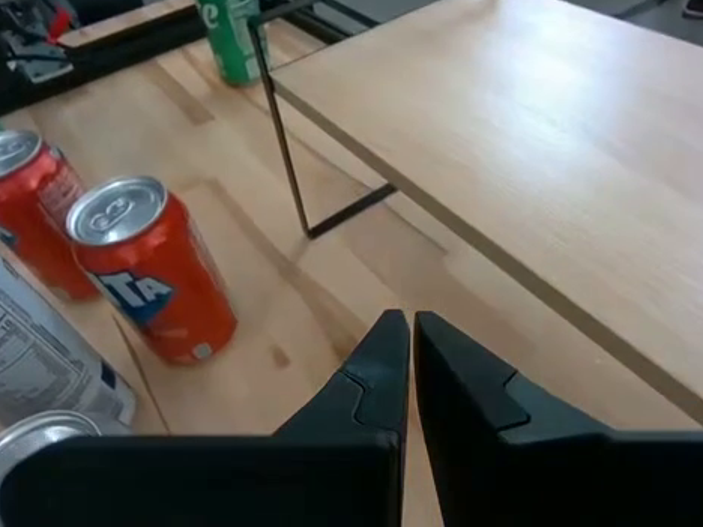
Measured at the fingertips, my distance to the red can located at 20,183 is 295 mm.
Measured at the fingertips, my distance to the silver can located at 53,427 is 138 mm.
